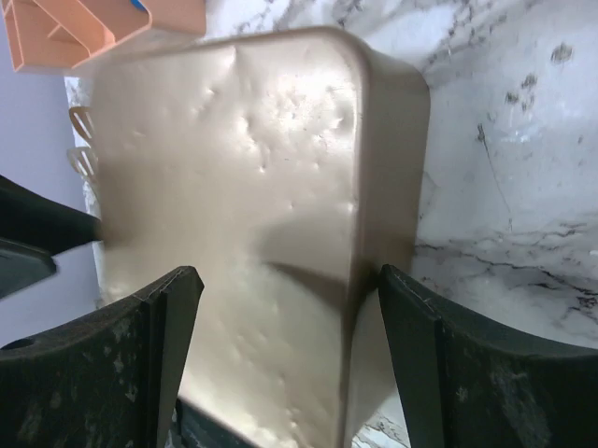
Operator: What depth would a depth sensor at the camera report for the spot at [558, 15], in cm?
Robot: 12.1cm
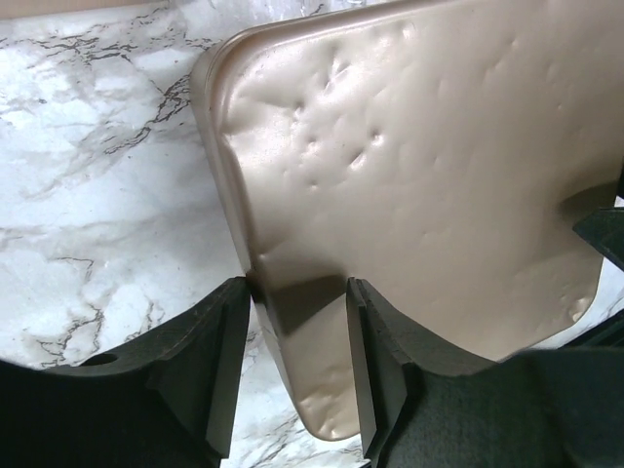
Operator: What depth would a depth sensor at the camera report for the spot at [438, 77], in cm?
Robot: 13.2cm
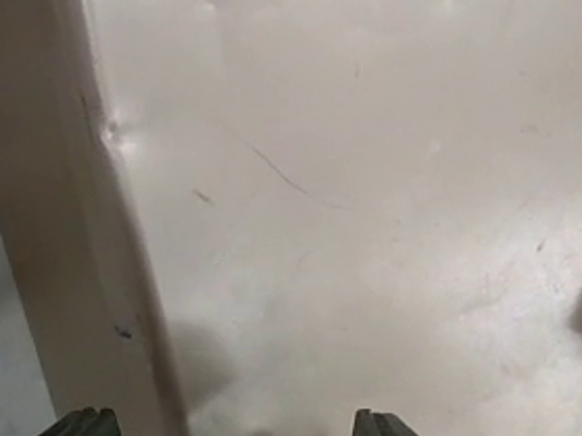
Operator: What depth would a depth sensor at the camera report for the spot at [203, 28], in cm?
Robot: 14.8cm
